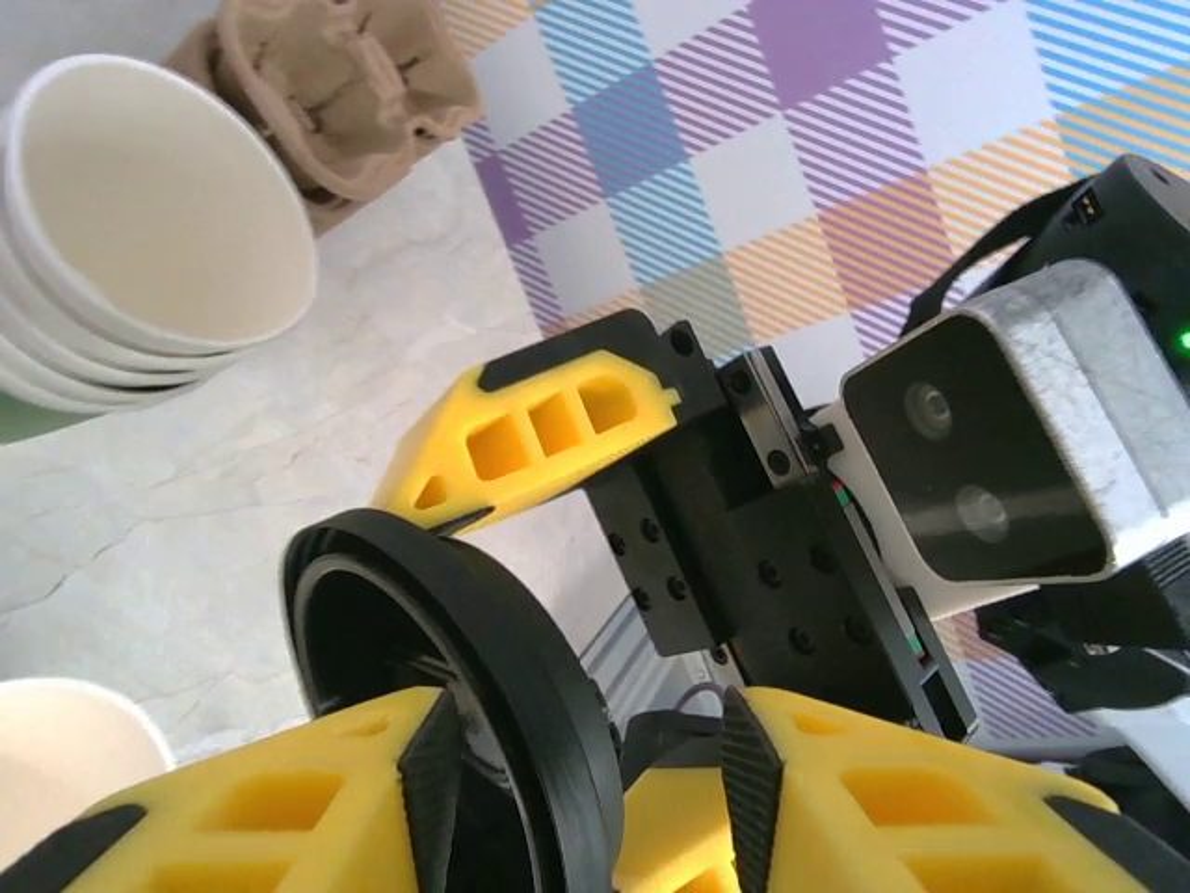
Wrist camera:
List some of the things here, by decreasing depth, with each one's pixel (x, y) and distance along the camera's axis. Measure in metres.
1. checkered tablecloth: [789, 175], 0.616 m
2. brown cardboard cup carrier: [348, 95], 0.402 m
3. white paper cup: [38, 387], 0.228 m
4. white paper cup: [145, 207], 0.226 m
5. white paper cup: [34, 343], 0.210 m

